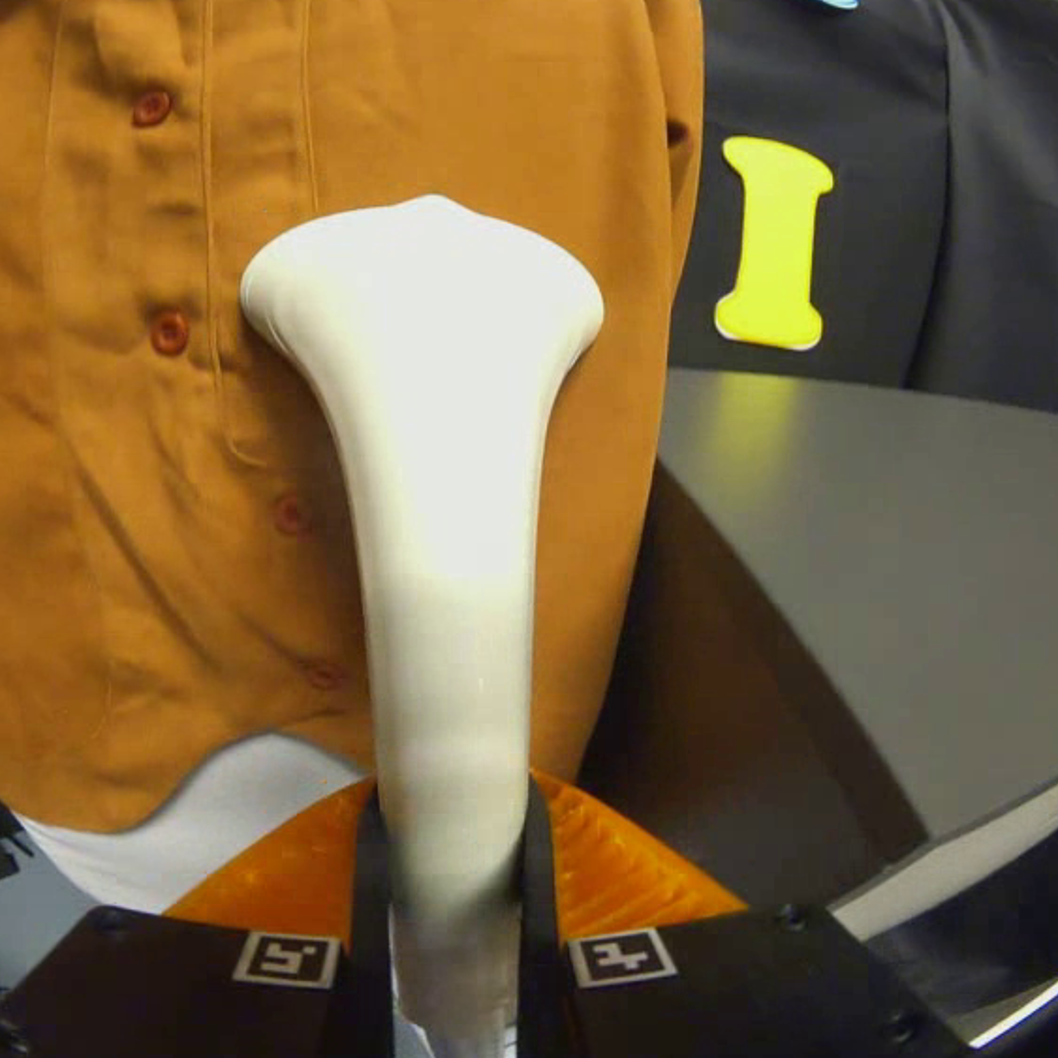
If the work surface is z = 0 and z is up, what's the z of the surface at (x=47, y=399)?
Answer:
1.4 in.
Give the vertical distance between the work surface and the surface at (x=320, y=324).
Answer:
2.4 in.
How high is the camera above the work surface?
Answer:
3.4 in.
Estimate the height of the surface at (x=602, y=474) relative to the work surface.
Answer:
0.0 in.
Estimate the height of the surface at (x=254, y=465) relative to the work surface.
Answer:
0.0 in.
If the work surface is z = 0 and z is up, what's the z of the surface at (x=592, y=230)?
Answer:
3.4 in.
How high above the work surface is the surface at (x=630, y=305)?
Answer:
2.4 in.
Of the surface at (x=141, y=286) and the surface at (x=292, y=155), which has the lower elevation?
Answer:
The surface at (x=141, y=286).
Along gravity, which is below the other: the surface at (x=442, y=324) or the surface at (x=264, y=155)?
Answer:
The surface at (x=442, y=324).
